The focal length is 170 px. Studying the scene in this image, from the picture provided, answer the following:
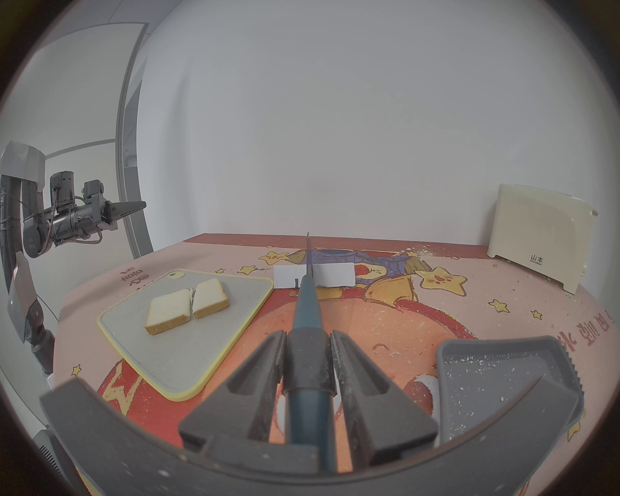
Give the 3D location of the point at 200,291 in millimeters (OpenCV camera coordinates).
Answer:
(-155, 61, 207)

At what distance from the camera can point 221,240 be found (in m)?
0.529

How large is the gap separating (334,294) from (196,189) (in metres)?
0.727

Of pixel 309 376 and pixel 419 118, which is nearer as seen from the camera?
pixel 309 376

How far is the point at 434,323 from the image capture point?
0.141m

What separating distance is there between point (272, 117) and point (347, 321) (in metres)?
0.543

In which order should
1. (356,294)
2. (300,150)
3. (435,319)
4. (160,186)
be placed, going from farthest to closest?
(160,186) → (300,150) → (356,294) → (435,319)

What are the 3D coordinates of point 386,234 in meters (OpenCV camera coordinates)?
(0.195, -0.035, 0.410)

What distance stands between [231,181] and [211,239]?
220mm

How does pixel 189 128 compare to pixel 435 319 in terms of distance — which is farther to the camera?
pixel 189 128

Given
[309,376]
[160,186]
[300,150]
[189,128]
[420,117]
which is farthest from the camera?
[160,186]

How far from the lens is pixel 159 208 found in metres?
0.796

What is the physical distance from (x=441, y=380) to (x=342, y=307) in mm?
124

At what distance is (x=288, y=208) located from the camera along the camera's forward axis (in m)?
0.487

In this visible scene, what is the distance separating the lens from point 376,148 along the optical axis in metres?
0.351

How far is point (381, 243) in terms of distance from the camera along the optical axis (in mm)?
383

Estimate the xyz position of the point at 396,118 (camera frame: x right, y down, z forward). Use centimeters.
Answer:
(20.3, -30.9, 30.7)

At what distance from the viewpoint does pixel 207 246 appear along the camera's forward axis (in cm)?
46.7

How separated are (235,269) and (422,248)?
0.398 m

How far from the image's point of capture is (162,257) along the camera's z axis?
0.399 metres

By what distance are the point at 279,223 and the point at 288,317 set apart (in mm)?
379

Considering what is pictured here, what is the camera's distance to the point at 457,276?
213mm

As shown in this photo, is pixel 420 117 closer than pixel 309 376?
No
